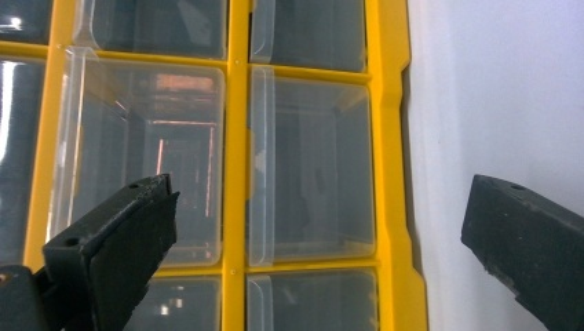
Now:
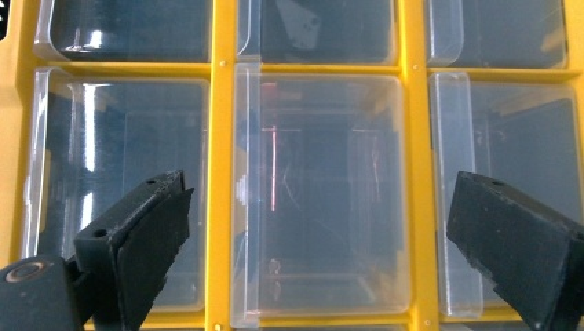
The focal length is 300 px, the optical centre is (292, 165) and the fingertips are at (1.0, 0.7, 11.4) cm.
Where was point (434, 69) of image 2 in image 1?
[254, 65]
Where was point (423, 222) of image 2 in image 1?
[235, 192]
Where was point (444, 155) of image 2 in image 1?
[254, 140]
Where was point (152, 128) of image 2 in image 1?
out of view
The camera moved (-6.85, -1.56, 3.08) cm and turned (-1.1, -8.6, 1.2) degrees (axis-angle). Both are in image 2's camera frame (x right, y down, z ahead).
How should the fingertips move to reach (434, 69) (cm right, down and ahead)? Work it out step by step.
Same point in image 1: (254, 65)
Lens distortion: small
With the camera's turn undone = (254, 65) rotated by (1.1, 8.6, -1.2) degrees = (297, 60)
Parallax in x = 297 - 434 = -137 px
Pixels from centre = 297 - 292 = 5 px
Depth = (focal length * move right - pixels from centre * move ahead) / parallax = (300 * (-6.85) - 5 * 3.08) / (-137) = (-2055 - 15.4) / (-137) = -2070.4 / (-137) = 15.1 cm
Right of the camera = (x - centre x) * depth / focal length = (434 - 292) * 15.1 / 300 = 7.1 cm
Down from the camera = (y - centre y) * depth / focal length = (69 - 165) * 15.1 / 300 = -4.8 cm
Offset = (right, down, depth) - fingertips = (7.1, -4.8, 15.1) - (1.0, 0.7, 11.4) = (6.1, -5.5, 3.7) cm
Is that point where the fingertips would close? no
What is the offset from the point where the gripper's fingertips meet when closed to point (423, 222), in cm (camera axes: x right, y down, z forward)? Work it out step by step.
Same point in image 1: (235, 192)
Lens distortion: small
With the camera's turn undone = (235, 192) rotated by (1.1, 8.6, -1.2) degrees = (281, 186)
Parallax in x = 281 - 423 = -142 px
Pixels from centre = 281 - 292 = -11 px
Depth = (focal length * move right - pixels from centre * move ahead) / parallax = (300 * (-6.85) - (-11) * 3.08) / (-142) = (-2055 - (-33.88)) / (-142) = -2021.12 / (-142) = 14.2 cm
Right of the camera = (x - centre x) * depth / focal length = (423 - 292) * 14.2 / 300 = 6.2 cm
Down from the camera = (y - centre y) * depth / focal length = (222 - 165) * 14.2 / 300 = 2.7 cm
Offset = (right, down, depth) - fingertips = (6.2, 2.7, 14.2) - (1.0, 0.7, 11.4) = (5.2, 2.0, 2.8) cm
Is that point where the fingertips would close? no
